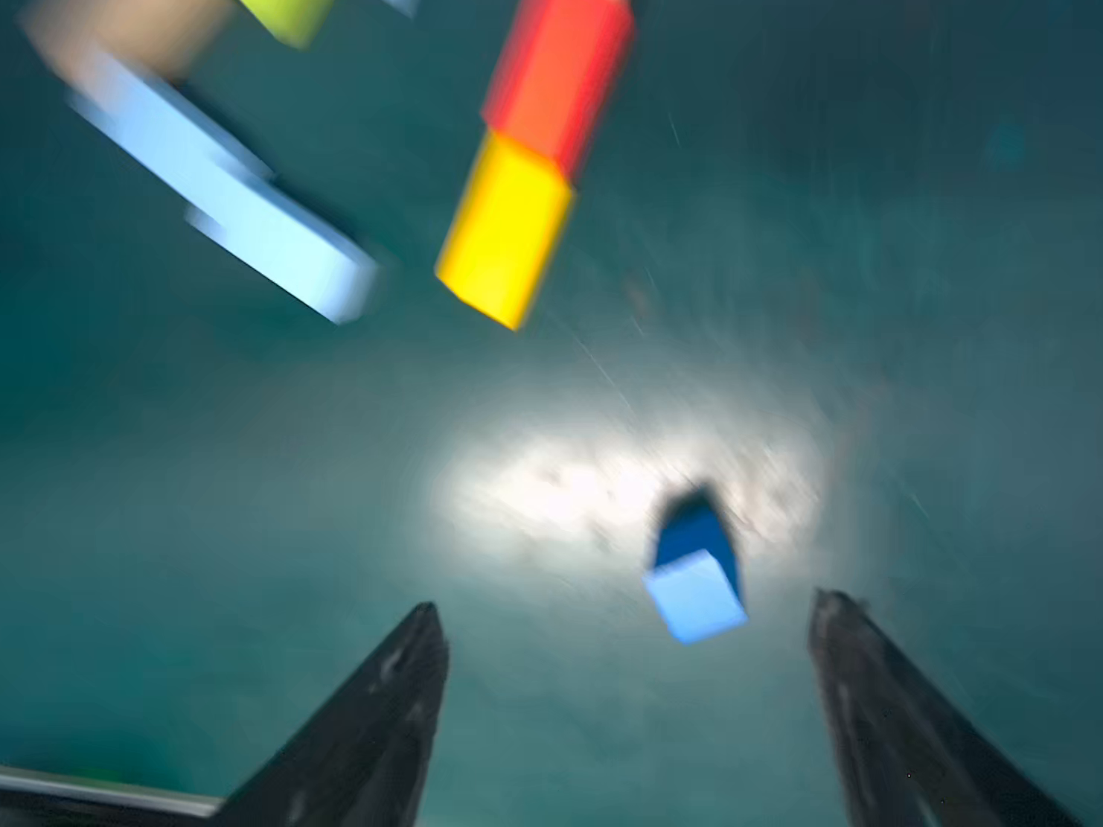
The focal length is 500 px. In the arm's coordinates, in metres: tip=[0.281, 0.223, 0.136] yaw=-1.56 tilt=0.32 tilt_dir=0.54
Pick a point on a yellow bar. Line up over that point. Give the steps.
Yellow bar: pixel (507, 226)
Spot straight below the gripper: (676, 438)
Offset right in the image ≈ -0.065 m
Offset up in the image ≈ 0.082 m
Image right, in the arm's axes = (cos(yaw), sin(yaw)) = (cos(-1.56), sin(-1.56)) = (0.011, -1.000)
Image up, in the arm's axes = (-sin(yaw), cos(yaw)) = (1.000, 0.011)
Move = offset right · image right + offset up · image up = -0.065 · (0.011, -1.000) + 0.082 · (1.000, 0.011) = (0.081, 0.066) m
New position = tip + move = (0.281, 0.223) + (0.081, 0.066) = (0.362, 0.289) m
Length of the move = √(0.081² + 0.066²) = 0.104 m
Lined up before moving (within 0.02 m)? 0.104 ≥ 0.02, so no
